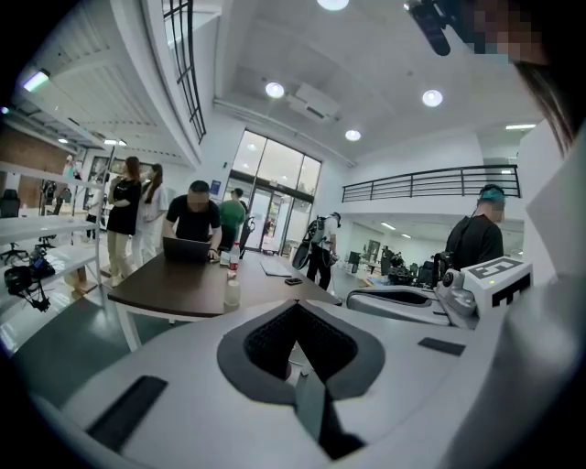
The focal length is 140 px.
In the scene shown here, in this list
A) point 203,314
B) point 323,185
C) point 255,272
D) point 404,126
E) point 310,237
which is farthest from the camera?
point 323,185

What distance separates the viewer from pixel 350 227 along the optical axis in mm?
6143

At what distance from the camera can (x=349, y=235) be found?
242.45 inches

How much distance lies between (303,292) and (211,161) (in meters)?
4.575

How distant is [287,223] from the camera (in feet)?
17.038

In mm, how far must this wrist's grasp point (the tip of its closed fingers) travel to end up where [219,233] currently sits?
1387

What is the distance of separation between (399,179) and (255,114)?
5.135 meters

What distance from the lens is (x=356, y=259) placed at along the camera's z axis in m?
5.954

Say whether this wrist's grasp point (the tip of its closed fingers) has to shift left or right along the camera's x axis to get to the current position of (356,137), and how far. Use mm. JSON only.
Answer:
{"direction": "right", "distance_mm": 2109}

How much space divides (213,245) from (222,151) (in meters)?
3.978

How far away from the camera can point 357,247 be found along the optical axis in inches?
241.81

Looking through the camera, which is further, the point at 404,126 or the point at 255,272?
the point at 404,126

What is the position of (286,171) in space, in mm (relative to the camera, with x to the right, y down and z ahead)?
(-341, -2292, 4989)

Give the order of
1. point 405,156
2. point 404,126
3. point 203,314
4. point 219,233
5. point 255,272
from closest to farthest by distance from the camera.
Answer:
point 203,314, point 255,272, point 219,233, point 404,126, point 405,156

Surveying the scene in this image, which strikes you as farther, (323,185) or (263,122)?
(323,185)

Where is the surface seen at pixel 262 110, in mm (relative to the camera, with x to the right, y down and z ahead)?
(-1124, -4180, 3774)

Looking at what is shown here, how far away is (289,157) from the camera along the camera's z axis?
16.413ft

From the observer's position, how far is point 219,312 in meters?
0.469

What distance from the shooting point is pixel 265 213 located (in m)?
4.867

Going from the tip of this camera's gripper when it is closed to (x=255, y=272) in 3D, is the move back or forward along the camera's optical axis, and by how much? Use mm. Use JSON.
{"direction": "forward", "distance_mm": 915}

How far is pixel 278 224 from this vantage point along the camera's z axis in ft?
16.734

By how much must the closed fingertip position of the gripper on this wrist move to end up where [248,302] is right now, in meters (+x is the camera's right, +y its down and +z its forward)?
(-0.232, 0.288, 0.497)

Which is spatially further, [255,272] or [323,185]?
[323,185]

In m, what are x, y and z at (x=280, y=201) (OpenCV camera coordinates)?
(-0.537, -1.121, 5.042)

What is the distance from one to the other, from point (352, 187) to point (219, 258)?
572.3cm

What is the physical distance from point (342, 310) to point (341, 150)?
6.421 meters

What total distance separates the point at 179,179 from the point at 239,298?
14.967 ft
